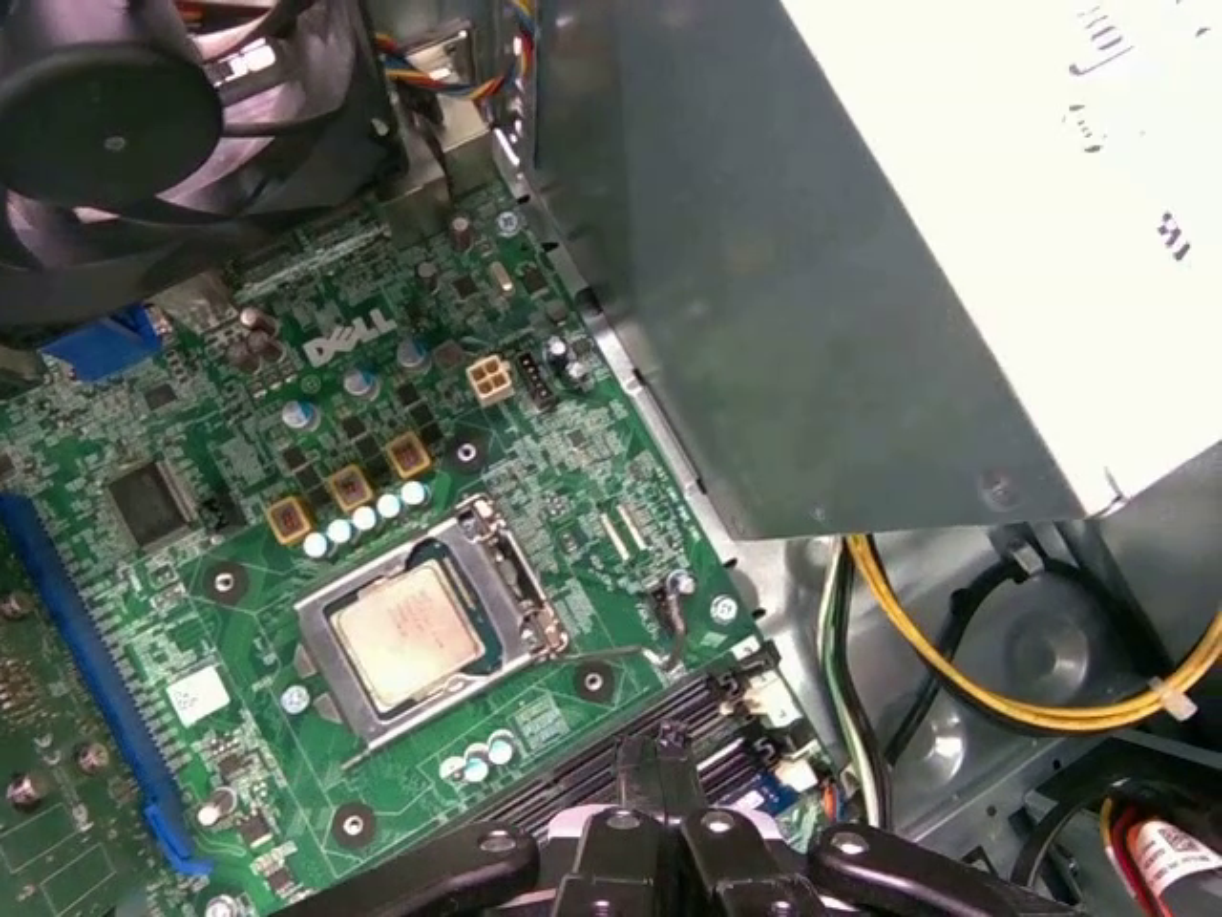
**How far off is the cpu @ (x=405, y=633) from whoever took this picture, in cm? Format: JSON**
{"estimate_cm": 21}

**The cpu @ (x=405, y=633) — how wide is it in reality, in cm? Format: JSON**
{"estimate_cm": 3}

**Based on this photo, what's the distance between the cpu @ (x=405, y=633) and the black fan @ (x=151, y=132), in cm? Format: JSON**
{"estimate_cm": 13}

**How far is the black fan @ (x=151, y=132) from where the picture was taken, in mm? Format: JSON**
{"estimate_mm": 126}

